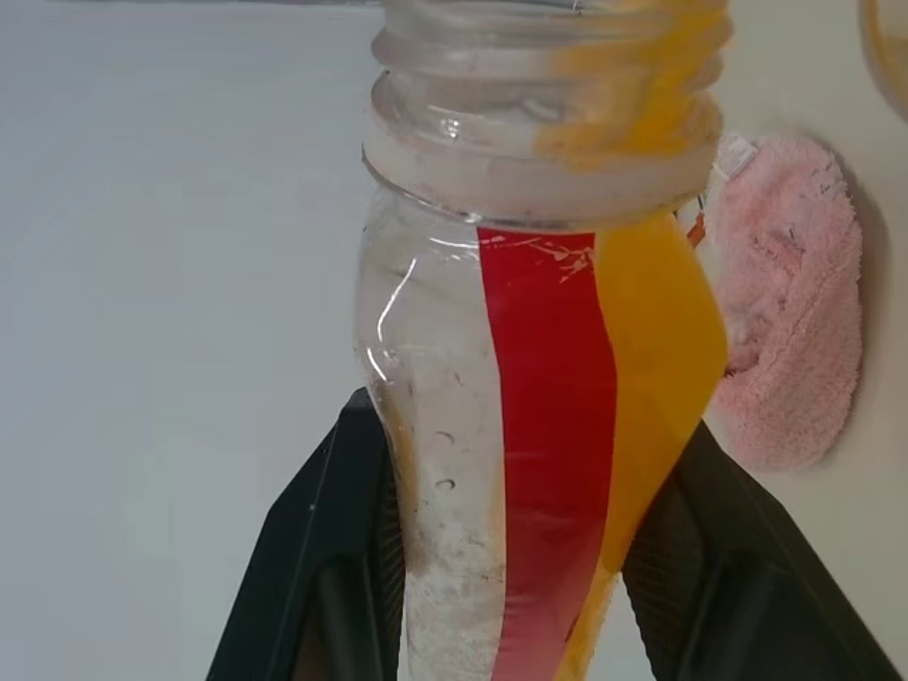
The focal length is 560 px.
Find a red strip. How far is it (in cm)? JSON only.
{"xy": [559, 532], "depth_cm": 6.6}
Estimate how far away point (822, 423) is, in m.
0.304
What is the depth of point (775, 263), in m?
0.334
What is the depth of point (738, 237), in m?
0.384
